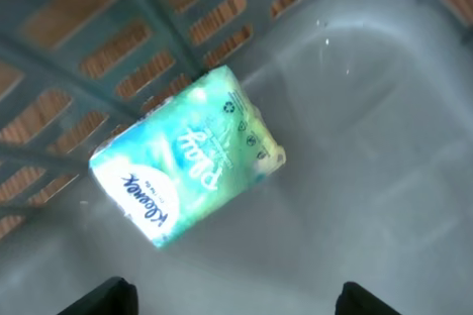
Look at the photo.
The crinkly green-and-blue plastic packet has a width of 50mm.
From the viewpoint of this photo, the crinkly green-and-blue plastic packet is 141mm away.
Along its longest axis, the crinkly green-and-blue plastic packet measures 73mm.
